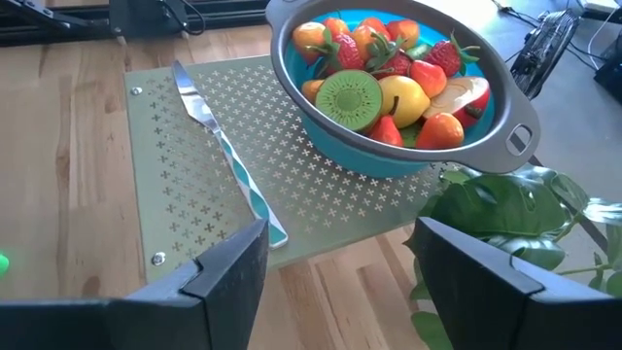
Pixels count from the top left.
If the end effector travels 8 inches straight along where it's pointed, does it stop short of the plant? Return a boolean.
Answer:
False
Estimate the camera's range to the bowl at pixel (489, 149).
Answer:
8.3 inches.
Is the knife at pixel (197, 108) positioned less than 5 inches from the arm's fingertips? Return a boolean.
Answer:
False
Does aligning the hand with the bowl involve moving right? Return a boolean.
Answer:
True
how far left-right is the plant relative to the hand
Answer:
Right by 4.9 inches.
